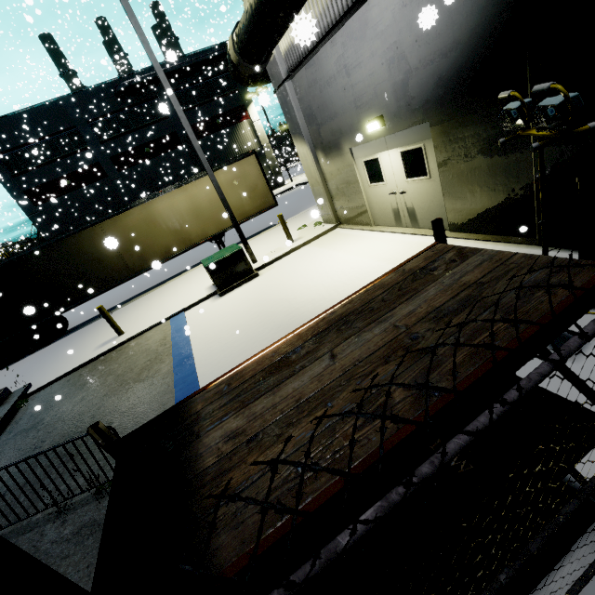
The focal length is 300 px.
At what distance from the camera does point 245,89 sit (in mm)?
32062

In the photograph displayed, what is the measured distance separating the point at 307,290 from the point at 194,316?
3906 mm

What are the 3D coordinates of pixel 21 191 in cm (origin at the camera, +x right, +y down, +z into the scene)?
(-2506, -968, 2705)

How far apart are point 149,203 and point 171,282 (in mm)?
3637

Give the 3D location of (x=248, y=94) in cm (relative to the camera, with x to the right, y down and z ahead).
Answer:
(-514, -2141, 3136)

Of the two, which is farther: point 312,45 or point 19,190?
point 19,190

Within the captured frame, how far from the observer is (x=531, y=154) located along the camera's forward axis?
4883 mm

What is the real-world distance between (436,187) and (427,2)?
10.7 ft

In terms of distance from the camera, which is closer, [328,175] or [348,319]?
[348,319]

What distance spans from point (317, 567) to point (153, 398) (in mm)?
6139

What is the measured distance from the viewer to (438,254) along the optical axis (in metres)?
2.07

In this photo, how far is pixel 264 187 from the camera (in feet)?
49.0

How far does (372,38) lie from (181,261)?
1662cm

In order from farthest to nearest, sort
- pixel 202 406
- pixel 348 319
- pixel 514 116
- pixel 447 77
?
pixel 447 77, pixel 514 116, pixel 348 319, pixel 202 406

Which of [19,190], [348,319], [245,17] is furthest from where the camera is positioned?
[19,190]

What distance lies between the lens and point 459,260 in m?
1.89

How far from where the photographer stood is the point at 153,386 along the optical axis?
6.42 m

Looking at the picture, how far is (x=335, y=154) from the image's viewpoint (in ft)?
31.3

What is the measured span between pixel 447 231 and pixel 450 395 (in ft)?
23.4

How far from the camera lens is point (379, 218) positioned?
369 inches

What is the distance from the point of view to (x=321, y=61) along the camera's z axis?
7945 mm

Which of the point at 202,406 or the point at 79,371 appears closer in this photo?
the point at 202,406

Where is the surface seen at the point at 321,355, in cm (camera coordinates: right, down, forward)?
(13, 32, 162)
